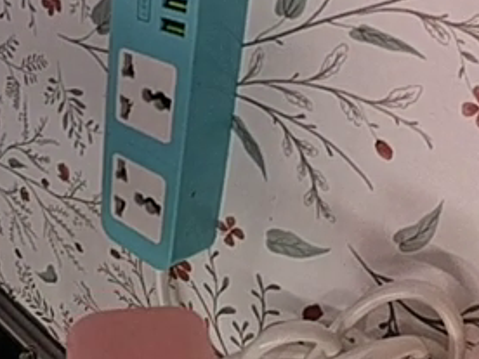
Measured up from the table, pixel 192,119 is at three centimetres.
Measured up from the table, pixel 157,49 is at three centimetres.
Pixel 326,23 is zero centimetres above the table.
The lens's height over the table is twenty centimetres.
